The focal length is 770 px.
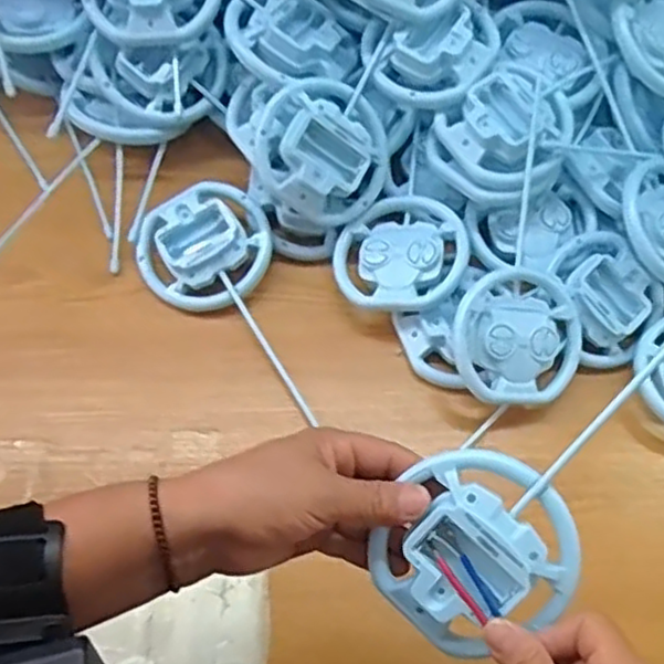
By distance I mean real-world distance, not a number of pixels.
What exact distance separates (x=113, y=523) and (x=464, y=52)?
434 mm

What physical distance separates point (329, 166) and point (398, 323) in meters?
0.127

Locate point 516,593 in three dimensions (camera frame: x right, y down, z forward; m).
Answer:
(0.087, 0.124, 0.348)

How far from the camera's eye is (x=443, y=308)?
0.586 meters

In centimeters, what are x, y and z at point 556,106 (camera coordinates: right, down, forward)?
(17.0, -16.8, 59.5)

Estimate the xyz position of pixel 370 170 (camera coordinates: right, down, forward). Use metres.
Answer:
(0.031, -0.122, 0.612)

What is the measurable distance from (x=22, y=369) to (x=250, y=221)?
0.207 meters

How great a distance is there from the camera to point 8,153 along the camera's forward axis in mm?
685

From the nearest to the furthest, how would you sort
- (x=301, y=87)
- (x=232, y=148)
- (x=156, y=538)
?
(x=156, y=538) < (x=301, y=87) < (x=232, y=148)

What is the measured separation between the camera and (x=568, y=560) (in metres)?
0.358

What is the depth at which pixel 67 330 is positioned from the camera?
2.022ft

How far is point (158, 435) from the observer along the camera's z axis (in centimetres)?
57.7

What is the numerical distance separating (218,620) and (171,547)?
183 millimetres

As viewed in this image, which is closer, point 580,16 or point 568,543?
point 568,543

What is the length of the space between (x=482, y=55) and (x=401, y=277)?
0.579 ft

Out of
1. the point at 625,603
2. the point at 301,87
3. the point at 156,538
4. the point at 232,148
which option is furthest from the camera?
the point at 232,148

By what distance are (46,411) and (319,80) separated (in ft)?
1.045

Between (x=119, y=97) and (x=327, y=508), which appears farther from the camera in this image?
(x=119, y=97)

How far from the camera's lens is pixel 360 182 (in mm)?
611

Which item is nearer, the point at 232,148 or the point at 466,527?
the point at 466,527

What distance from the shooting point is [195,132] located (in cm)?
66.9

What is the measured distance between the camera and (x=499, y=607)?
349 millimetres

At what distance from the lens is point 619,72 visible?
61.5 cm
